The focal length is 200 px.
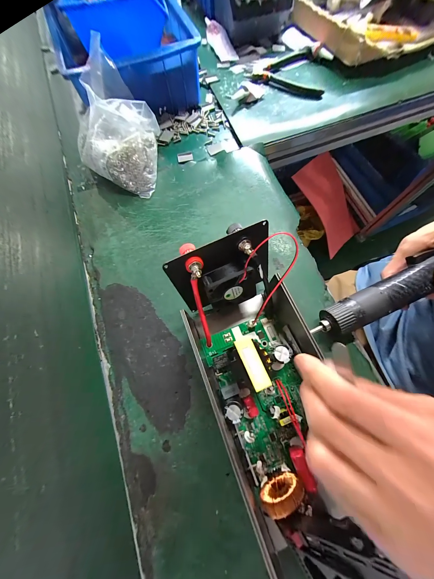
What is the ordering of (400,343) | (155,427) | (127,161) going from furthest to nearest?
(400,343), (127,161), (155,427)

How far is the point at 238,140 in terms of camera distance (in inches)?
13.05

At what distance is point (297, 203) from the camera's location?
1.007 meters

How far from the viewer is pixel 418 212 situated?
3.140ft

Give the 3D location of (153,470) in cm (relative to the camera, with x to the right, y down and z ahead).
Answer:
(-6.2, 17.5, 19.8)

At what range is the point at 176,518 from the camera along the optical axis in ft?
0.613

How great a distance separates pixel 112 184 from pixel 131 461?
35.0 centimetres

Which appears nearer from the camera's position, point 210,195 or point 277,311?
point 277,311

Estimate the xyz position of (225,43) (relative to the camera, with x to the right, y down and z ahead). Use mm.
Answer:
(16, -457, 380)

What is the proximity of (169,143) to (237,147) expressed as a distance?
0.366 feet

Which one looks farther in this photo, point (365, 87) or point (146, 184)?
point (365, 87)

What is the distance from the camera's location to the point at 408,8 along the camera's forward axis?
1.195 feet

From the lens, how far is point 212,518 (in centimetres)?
18.7

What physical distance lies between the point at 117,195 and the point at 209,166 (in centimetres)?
14.8

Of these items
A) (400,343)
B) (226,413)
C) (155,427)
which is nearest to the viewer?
(226,413)

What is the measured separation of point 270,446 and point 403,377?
0.256 meters

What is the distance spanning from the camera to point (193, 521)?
0.610 feet

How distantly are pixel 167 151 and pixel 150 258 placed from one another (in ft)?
0.631

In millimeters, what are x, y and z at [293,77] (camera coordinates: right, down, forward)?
(140, -386, 372)

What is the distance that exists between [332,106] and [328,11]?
190 millimetres

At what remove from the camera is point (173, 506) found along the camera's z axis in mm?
190

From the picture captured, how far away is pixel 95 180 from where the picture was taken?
309 millimetres

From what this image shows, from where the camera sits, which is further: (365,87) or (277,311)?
(365,87)
